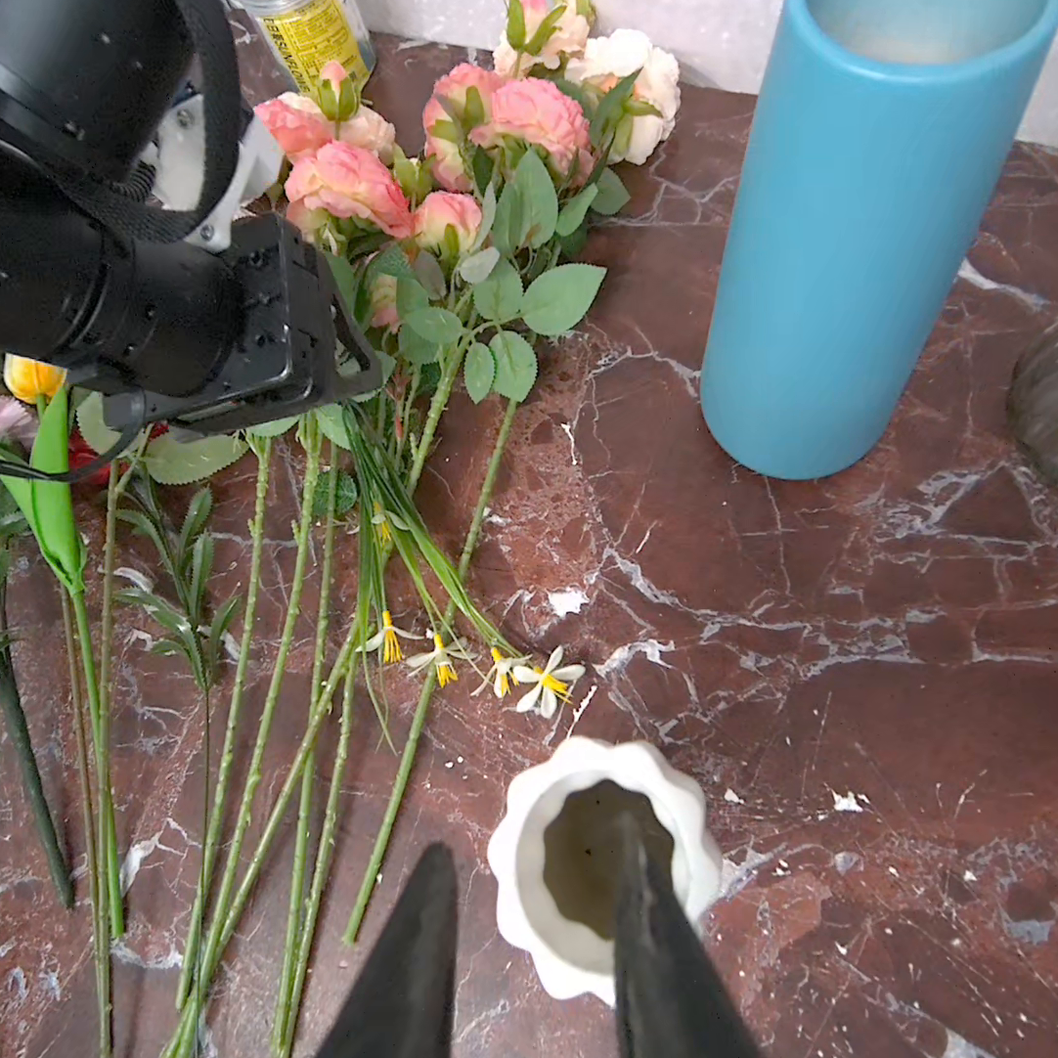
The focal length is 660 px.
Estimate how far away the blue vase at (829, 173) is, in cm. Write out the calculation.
True size ≈ 8.0 cm
Edge pixels: (748, 142), (976, 230)
Size in the image = √((976 − 748)² + (230 − 142)²) = 244 px
Depth = focal length × true size ÷ size in the image = 660 × 8.0 ÷ 244 = 21.6 cm
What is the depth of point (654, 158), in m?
0.471
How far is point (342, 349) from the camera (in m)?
0.326
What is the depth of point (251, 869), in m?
0.335
